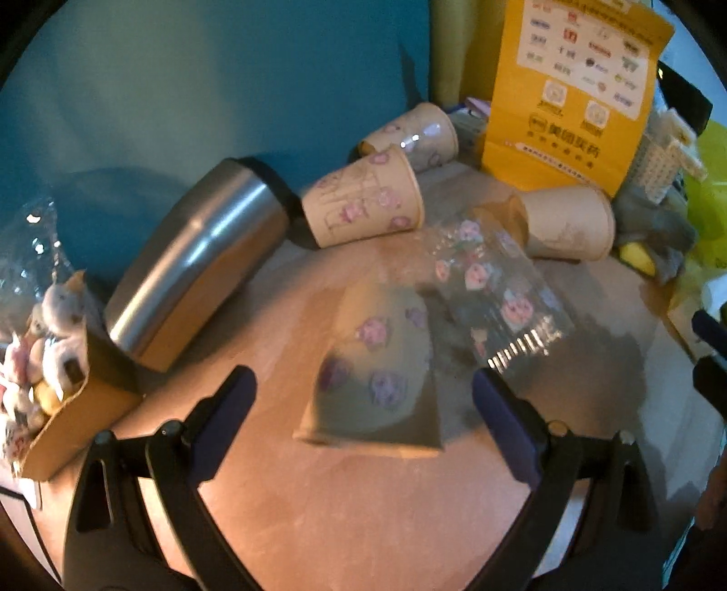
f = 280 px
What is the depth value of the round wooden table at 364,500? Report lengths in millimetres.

130 mm.

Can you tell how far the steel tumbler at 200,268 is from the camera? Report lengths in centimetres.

15.9 cm.

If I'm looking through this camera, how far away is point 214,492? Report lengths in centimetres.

13.1 cm.

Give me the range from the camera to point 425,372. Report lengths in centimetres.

12.0 cm.

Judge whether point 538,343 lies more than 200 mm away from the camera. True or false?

False.

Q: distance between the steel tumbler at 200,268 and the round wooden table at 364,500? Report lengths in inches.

6.9 in.

